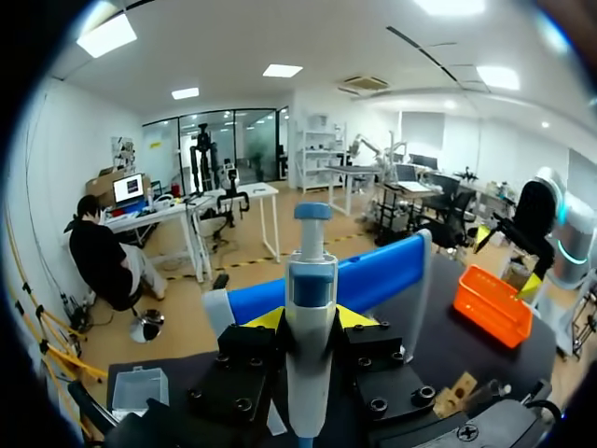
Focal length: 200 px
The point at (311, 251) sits 0.1 m from the camera.
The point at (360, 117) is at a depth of 4.7 m.
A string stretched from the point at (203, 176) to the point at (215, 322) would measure 2.9 m.
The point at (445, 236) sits 1.4 m from the camera.
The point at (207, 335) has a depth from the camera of 1.2 m.
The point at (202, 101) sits 3.8 m from the camera.
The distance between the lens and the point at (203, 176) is 2.5 m.
